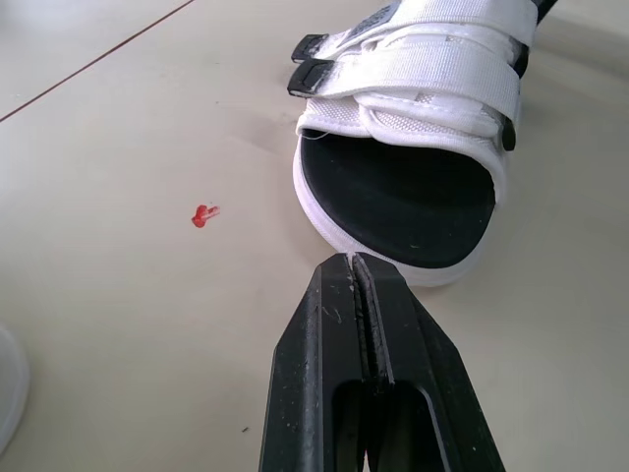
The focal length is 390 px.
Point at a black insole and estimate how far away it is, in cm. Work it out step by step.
Pixel: (416, 204)
Edges: (310, 189), (489, 217)
Span in the image = sqrt((489 - 310)**2 + (217 - 189)**2) = 181 px
True span ~ 7.8 cm
Depth = focal length * true span / span in the image = 390 * 7.8 / 181 = 16.8 cm
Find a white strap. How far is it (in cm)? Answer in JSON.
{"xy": [428, 68], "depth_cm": 15.0}
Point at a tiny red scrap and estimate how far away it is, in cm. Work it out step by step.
Pixel: (203, 213)
Edges: (192, 223), (212, 206)
Span in the image = sqrt((212 - 192)**2 + (223 - 206)**2) = 26 px
True span ~ 1.3 cm
Depth = focal length * true span / span in the image = 390 * 1.3 / 26 = 19.5 cm
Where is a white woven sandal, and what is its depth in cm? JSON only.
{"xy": [407, 123], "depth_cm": 15.3}
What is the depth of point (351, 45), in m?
0.185
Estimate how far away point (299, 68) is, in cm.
19.9
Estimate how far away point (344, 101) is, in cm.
17.3
